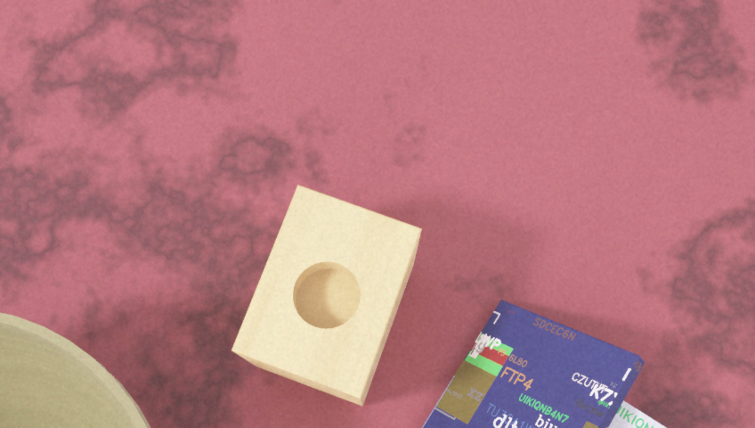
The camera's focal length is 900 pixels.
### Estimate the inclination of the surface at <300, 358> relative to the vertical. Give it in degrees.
90

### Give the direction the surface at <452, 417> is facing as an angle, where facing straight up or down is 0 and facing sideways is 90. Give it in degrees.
43

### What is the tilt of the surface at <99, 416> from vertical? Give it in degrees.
33

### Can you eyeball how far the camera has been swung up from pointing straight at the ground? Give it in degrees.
14

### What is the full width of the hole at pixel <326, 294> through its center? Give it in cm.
2.4

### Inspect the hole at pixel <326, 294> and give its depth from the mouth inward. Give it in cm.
1.4

